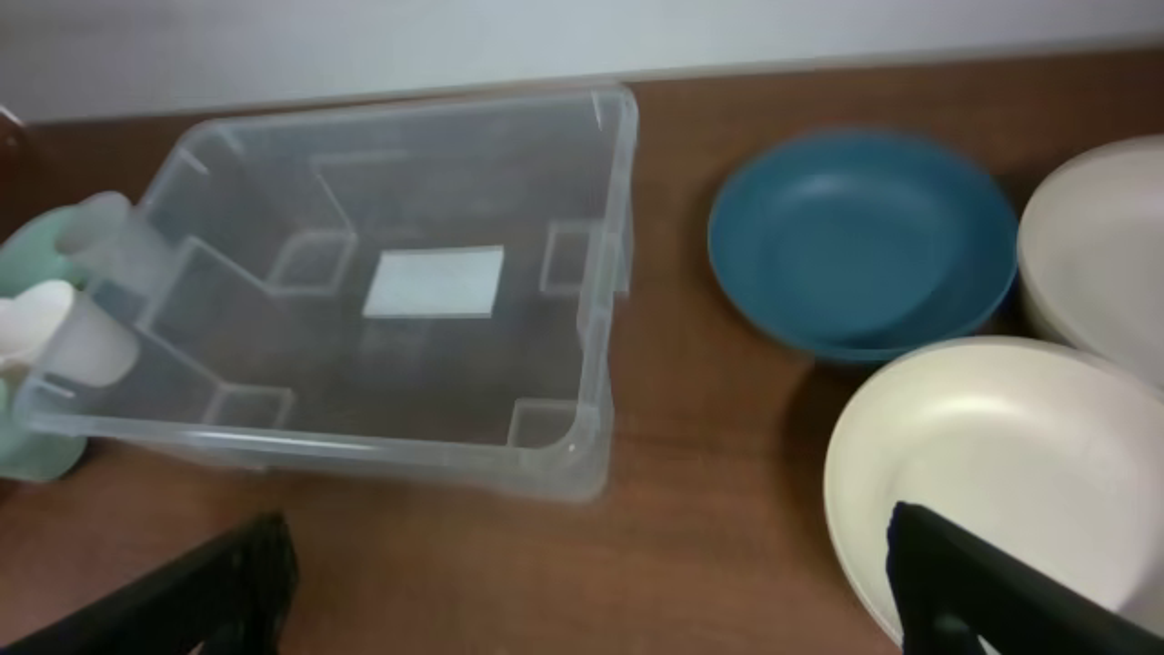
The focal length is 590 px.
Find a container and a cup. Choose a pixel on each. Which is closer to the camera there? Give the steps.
Container: at (366, 317), depth ≈ 53.0 cm
Cup: at (95, 353), depth ≈ 42.2 cm
Depths: 42.2 < 53.0
Answer: cup
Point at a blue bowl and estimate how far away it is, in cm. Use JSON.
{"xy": [862, 233], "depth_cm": 46.4}
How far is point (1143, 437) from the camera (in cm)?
32.7
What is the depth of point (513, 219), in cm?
53.4
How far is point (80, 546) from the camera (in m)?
0.471
